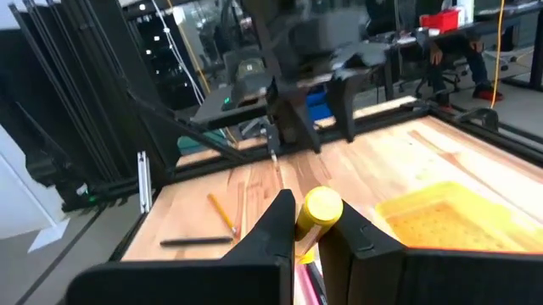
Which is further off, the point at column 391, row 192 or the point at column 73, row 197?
the point at column 73, row 197

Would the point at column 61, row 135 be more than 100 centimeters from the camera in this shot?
yes

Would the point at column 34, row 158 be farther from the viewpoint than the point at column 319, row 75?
yes

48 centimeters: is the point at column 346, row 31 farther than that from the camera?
no

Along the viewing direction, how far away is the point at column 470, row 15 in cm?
around 215.1 centimeters

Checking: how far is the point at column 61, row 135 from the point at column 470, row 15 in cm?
around 392.7 centimeters

